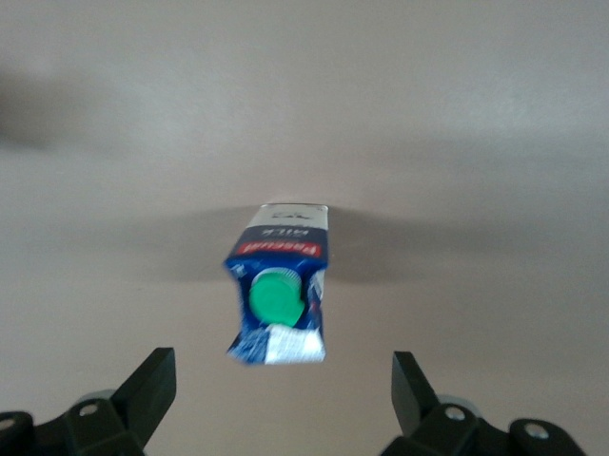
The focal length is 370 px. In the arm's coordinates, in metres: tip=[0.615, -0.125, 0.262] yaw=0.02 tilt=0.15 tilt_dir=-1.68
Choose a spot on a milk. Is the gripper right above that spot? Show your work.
Milk: at (278, 295)
Where the gripper would land: (292, 309)
Offset right in the image: about -0.009 m
Offset up in the image: about 0.008 m
Image right, in the arm's axes = (cos(yaw), sin(yaw)) = (cos(0.02), sin(0.02)) = (1.000, 0.020)
Image up, in the arm's axes = (-sin(yaw), cos(yaw)) = (-0.020, 1.000)
Move = offset right * image right + offset up * image up = -0.009 * (1.000, 0.020) + 0.008 * (-0.020, 1.000) = (-0.009, 0.008) m
New position = tip + move = (0.615, -0.125) + (-0.009, 0.008) = (0.606, -0.117) m
Distance to move = sqrt((-0.009)^2 + 0.008^2) = 0.012 m
Lined up (within 0.02 m)? 0.012 < 0.02, so yes
